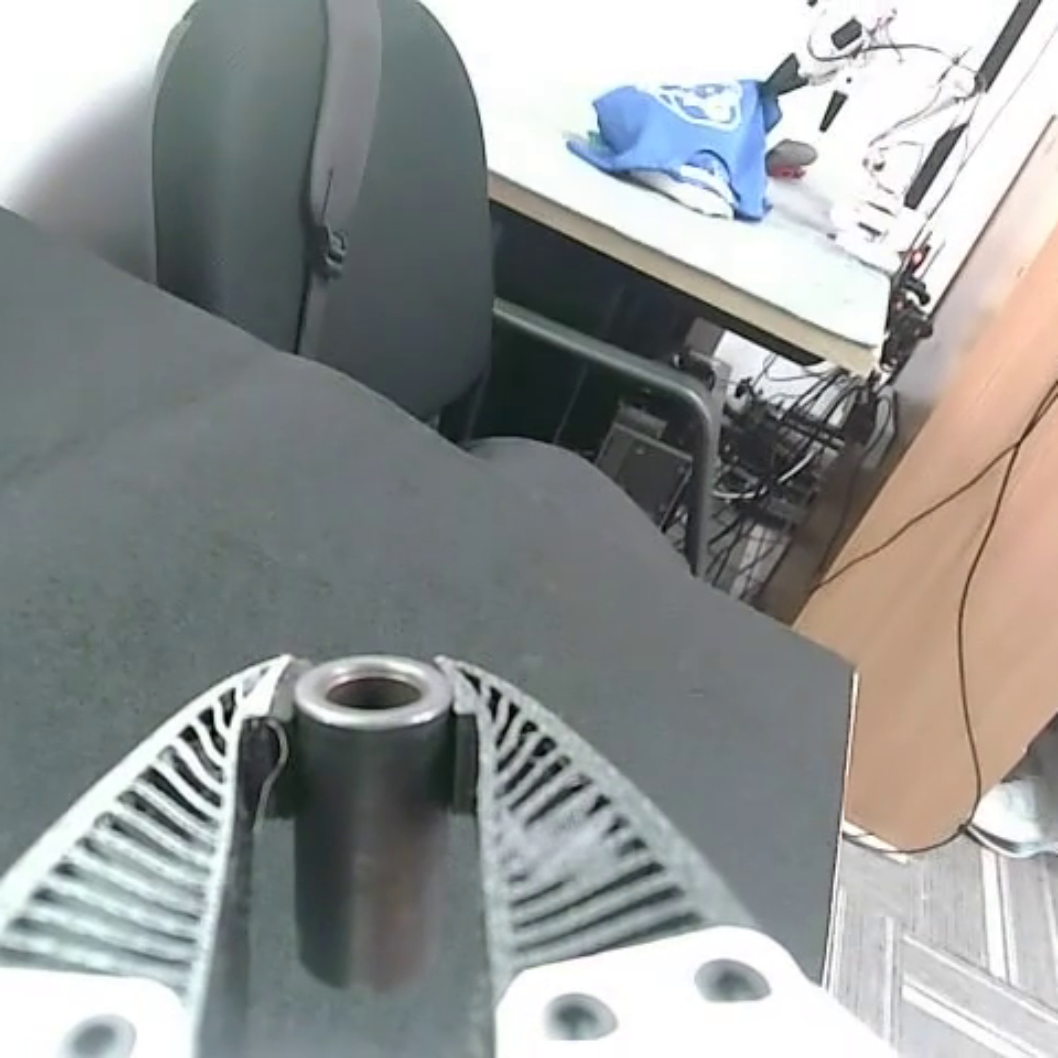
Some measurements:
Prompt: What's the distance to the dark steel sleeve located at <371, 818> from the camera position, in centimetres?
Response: 12.1 centimeters.

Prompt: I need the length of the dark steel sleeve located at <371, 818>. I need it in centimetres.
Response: 4.3 centimeters.

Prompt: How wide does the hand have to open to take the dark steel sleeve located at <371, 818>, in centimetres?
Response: 1.9 centimeters.

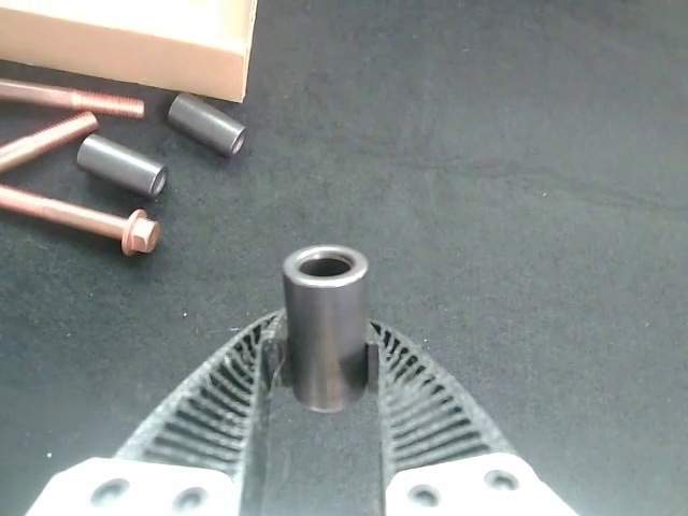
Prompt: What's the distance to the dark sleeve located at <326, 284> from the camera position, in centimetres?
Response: 10.9 centimeters.

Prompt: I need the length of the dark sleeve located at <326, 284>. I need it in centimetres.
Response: 4.2 centimeters.

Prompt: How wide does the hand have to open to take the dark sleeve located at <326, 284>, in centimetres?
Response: 1.9 centimeters.

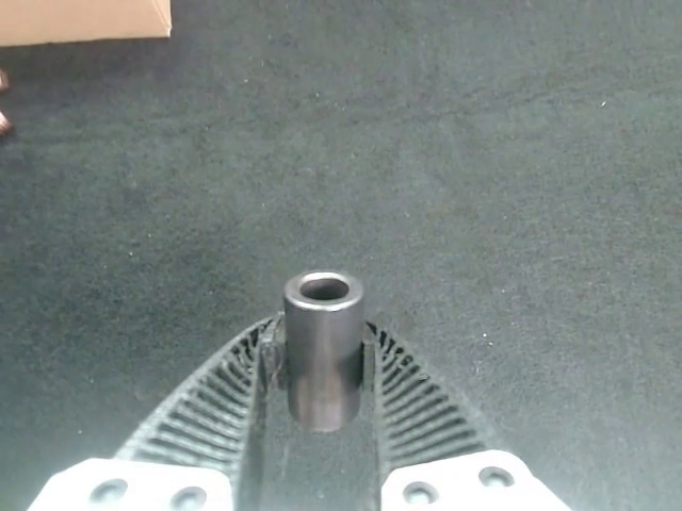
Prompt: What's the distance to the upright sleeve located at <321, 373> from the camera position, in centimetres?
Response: 11.8 centimeters.

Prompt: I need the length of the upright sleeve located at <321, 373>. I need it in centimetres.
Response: 4.2 centimeters.

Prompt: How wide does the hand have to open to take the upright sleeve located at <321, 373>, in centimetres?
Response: 1.9 centimeters.

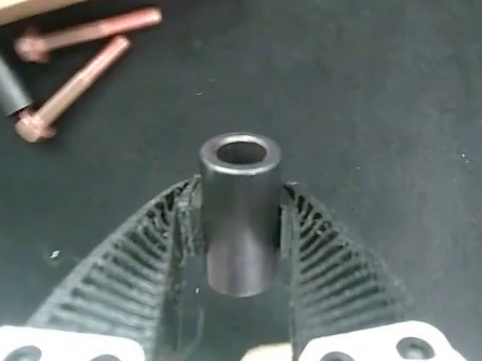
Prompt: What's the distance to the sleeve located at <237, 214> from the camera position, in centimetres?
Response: 11.5 centimeters.

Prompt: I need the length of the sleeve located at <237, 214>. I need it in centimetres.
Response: 4.2 centimeters.

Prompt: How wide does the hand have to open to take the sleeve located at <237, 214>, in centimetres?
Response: 1.9 centimeters.

